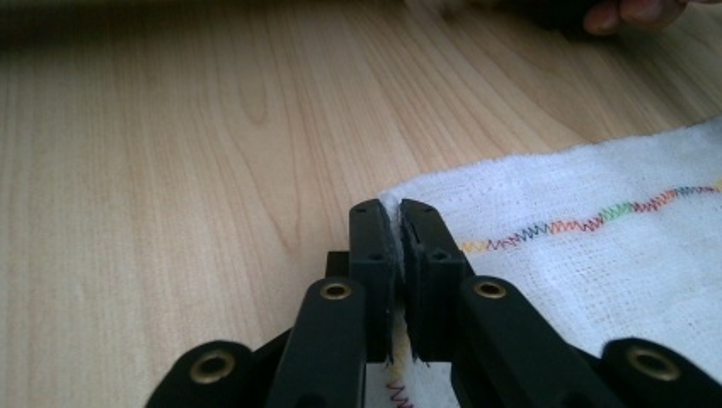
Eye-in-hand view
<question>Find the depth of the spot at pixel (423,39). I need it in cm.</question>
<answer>approximately 16.2 centimeters</answer>
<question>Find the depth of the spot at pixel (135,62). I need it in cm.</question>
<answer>approximately 13.5 centimeters</answer>
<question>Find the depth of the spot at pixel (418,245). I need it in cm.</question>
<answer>approximately 8.0 centimeters</answer>
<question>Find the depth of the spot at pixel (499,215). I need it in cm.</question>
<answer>approximately 10.5 centimeters</answer>
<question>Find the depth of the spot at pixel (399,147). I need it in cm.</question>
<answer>approximately 13.4 centimeters</answer>
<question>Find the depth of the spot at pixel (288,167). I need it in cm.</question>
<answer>approximately 12.4 centimeters</answer>
